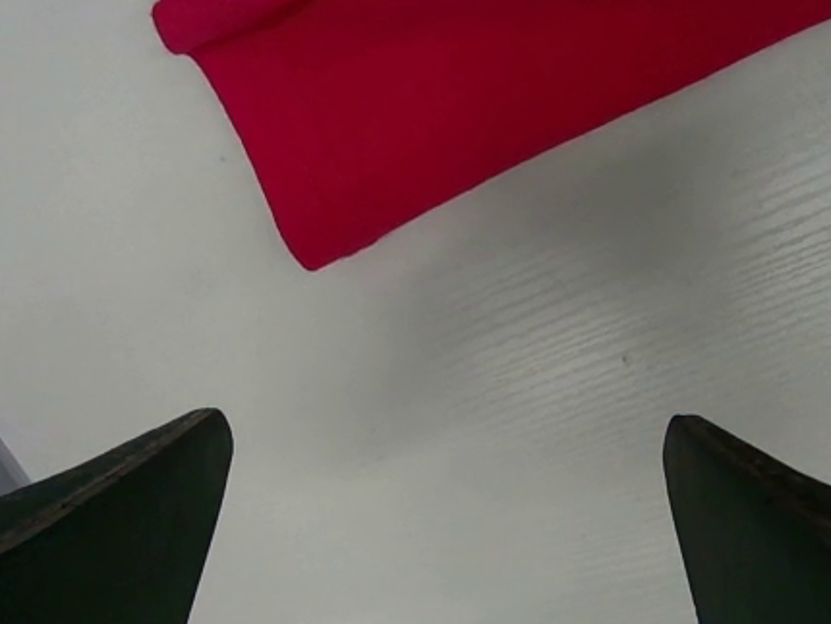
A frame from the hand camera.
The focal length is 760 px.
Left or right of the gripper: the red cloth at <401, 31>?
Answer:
left
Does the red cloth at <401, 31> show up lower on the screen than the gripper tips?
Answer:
no
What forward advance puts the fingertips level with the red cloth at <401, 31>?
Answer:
9.5 centimetres
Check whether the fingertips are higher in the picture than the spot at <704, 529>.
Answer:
yes
